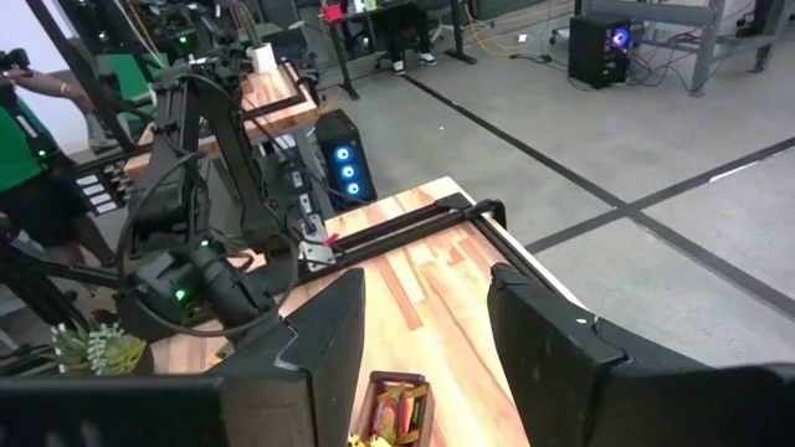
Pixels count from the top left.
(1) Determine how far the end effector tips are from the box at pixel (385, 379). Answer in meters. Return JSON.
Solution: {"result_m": 0.44}
